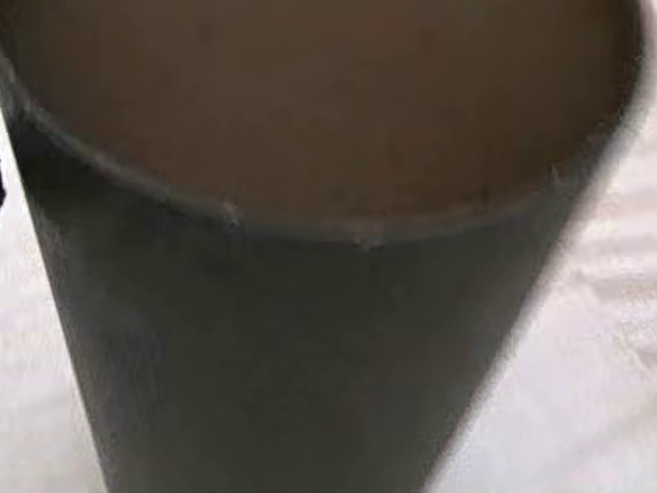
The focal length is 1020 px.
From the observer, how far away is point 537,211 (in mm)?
106

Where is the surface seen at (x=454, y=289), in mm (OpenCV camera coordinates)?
(13, 5, 111)

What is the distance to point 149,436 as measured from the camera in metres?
0.142

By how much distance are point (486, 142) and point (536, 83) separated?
1.3 cm

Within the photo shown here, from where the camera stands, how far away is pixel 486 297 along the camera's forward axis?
11.7 centimetres

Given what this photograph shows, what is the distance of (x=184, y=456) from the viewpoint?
0.467 ft

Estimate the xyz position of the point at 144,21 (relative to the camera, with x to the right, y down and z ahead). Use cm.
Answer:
(-2.8, -3.4, 15.0)

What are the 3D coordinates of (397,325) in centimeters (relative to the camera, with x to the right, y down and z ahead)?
(0.7, 0.9, 11.3)

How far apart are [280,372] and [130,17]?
62 millimetres

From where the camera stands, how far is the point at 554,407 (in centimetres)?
21.6

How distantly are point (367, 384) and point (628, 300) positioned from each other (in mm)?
131

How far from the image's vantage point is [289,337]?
113mm

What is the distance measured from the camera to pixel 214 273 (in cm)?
10.6

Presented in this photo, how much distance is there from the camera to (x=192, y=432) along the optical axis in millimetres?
135

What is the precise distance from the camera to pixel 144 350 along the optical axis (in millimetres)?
125
